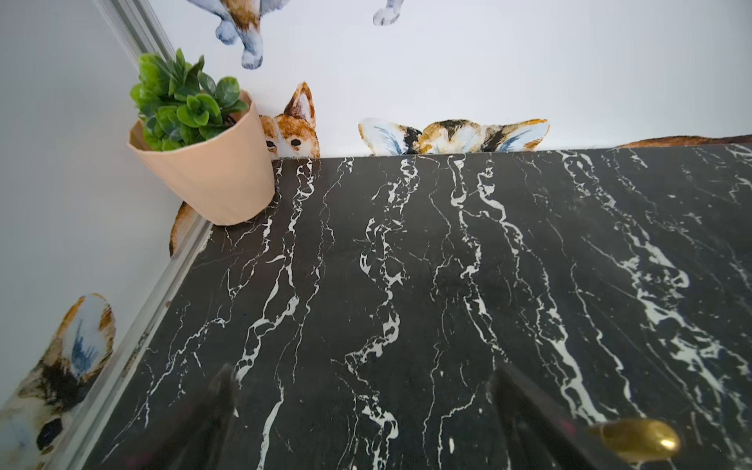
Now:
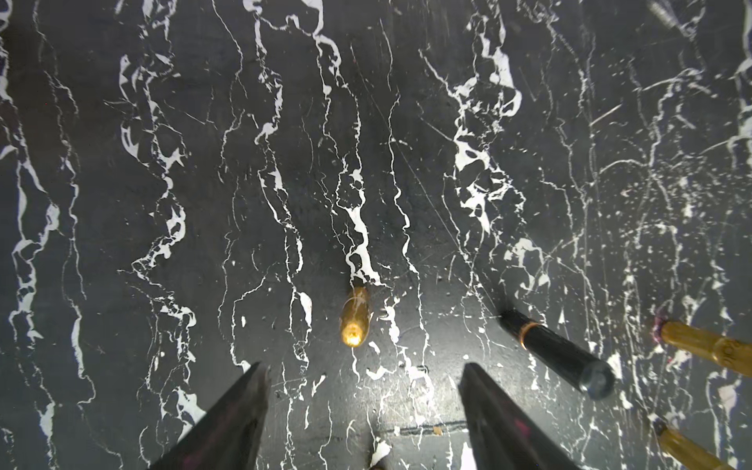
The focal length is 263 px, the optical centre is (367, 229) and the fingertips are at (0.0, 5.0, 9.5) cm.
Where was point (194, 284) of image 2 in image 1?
[401, 388]
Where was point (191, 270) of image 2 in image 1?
[399, 373]
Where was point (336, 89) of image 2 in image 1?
[522, 251]
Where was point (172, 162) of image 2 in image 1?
[394, 281]
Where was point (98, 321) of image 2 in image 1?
[297, 410]
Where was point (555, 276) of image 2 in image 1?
out of view
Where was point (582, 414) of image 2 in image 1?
out of view
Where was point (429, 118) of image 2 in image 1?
[607, 279]
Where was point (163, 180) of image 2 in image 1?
[385, 292]
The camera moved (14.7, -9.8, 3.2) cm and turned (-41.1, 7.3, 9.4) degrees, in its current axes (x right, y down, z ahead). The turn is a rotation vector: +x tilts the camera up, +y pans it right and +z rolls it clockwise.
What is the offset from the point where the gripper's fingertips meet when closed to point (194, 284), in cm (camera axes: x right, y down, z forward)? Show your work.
Same point in image 1: (401, 388)
Lens distortion: small
Without the rotation = (401, 388) rotated by (41.1, -7.3, -9.4) degrees = (371, 179)
Parallax in x = 371 − 194 = 177 px
Pixels from centre = 371 − 367 = 4 px
Depth = (focal length × move right − pixels from centre × move ahead) / parallax = (263 × 14.7 − 4 × 3.2) / 177 = (3866.1 − 12.8) / 177 = 3853.3 / 177 = 21.8 cm
Right of the camera ≈ -14.3 cm
Down from the camera ≈ 4.3 cm
From the fingertips = (right, down, depth) − fingertips = (-14.3, 4.3, 21.8) − (0.0, 5.0, 9.5) = (-14.3, -0.7, 12.3) cm
Would closing now pinch that exact spot? no
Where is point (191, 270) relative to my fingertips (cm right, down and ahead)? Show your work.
Same point in image 1: (399, 373)
Lens distortion: small
Without the rotation = (399, 373) rotated by (41.1, -7.3, -9.4) degrees = (368, 168)
Parallax in x = 368 − 191 = 177 px
Pixels from centre = 368 − 367 = 1 px
Depth = (focal length × move right − pixels from centre × move ahead) / parallax = (263 × 14.7 − 1 × 3.2) / 177 = (3866.1 − 3.2) / 177 = 3862.9 / 177 = 21.8 cm
Right of the camera ≈ -14.5 cm
Down from the camera ≈ 3.2 cm
From the fingertips = (right, down, depth) − fingertips = (-14.5, 3.2, 21.8) − (0.0, 5.0, 9.5) = (-14.5, -1.8, 12.3) cm
Would closing now pinch that exact spot? no
